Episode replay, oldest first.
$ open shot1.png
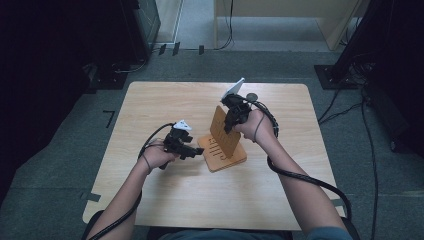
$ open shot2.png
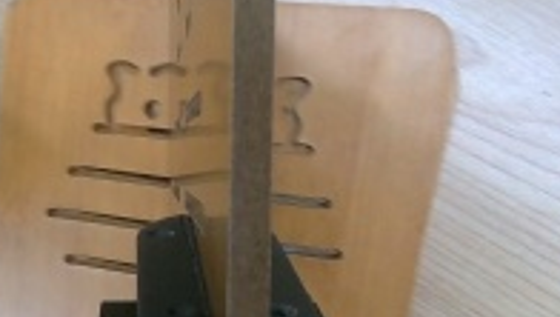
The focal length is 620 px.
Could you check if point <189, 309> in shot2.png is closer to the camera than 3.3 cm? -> No
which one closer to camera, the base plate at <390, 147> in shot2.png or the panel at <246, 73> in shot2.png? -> The panel
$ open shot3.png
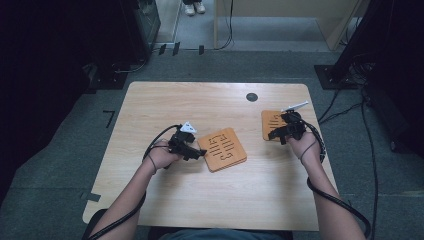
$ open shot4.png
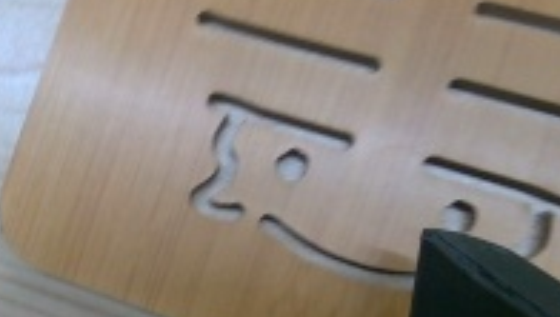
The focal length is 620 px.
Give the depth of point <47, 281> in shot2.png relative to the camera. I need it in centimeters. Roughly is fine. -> ~20 cm
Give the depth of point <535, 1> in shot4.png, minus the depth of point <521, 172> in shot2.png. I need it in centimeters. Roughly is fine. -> -7 cm
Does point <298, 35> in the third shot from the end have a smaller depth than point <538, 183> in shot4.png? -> No
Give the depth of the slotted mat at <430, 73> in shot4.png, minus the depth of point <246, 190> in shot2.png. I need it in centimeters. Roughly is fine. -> 6 cm
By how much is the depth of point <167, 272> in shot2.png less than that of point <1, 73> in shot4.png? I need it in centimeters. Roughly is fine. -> 4 cm
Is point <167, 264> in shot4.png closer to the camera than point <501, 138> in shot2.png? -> Yes
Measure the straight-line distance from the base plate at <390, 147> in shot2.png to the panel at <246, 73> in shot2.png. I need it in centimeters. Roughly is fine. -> ~13 cm
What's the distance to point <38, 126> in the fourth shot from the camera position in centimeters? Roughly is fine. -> ~13 cm
